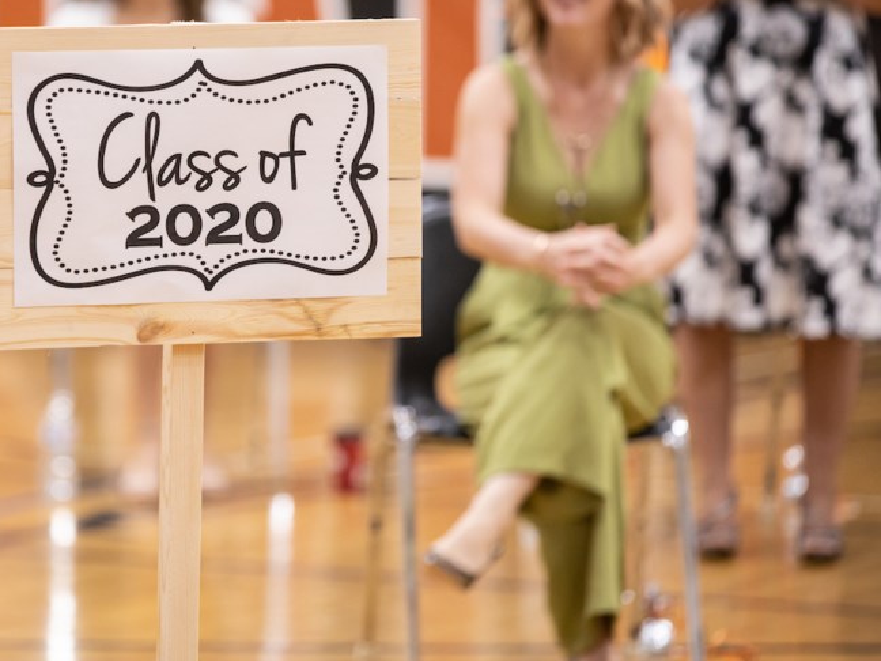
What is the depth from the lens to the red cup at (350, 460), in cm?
1042.2
